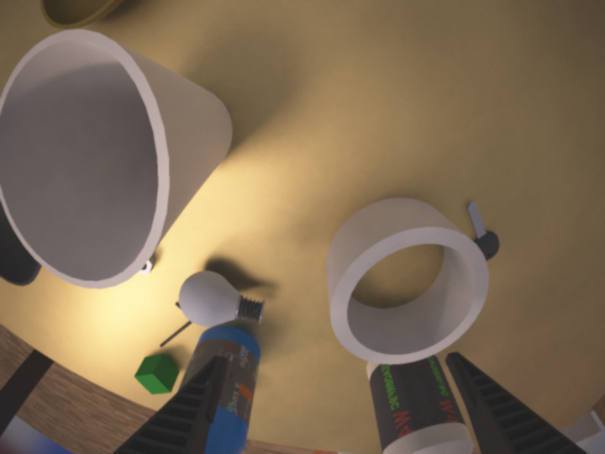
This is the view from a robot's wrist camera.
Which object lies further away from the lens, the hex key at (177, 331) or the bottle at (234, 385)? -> The hex key.
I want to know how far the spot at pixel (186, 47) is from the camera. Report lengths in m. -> 0.141 m.
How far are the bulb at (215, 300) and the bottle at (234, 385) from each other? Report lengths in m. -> 0.059 m.
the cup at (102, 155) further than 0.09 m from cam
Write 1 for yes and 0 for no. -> 1
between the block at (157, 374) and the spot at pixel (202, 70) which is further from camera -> The block at (157, 374).
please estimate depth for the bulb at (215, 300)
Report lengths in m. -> 0.168 m.
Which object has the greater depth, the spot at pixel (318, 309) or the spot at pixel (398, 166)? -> The spot at pixel (318, 309).
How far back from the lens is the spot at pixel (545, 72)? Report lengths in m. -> 0.136 m.
